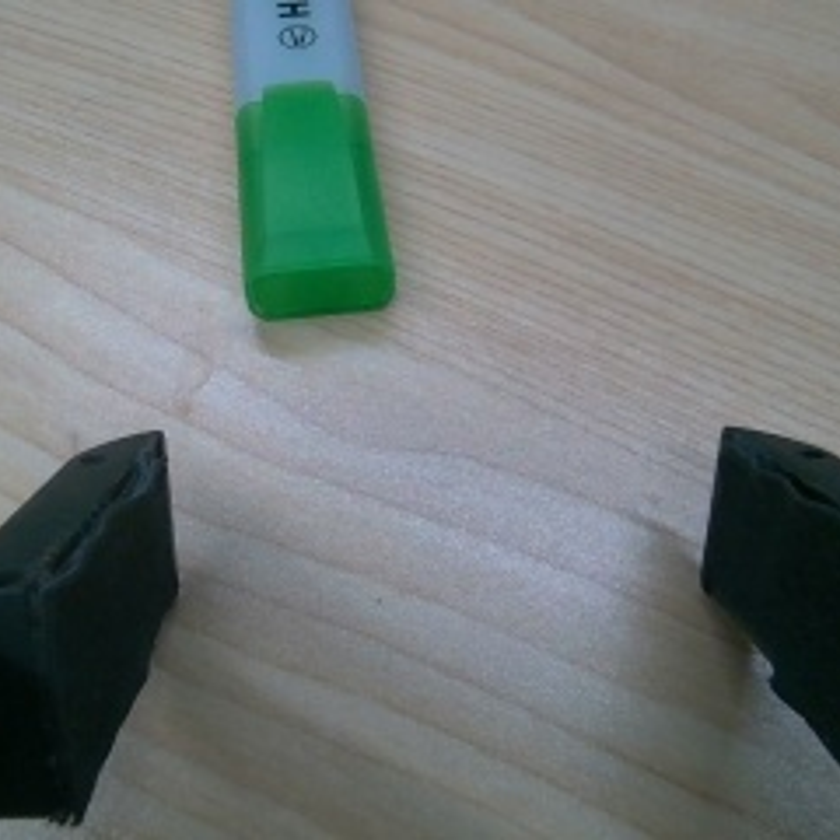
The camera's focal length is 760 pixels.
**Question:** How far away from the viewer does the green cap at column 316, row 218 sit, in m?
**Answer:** 0.123 m.

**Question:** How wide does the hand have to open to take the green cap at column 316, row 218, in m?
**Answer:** 0.022 m.

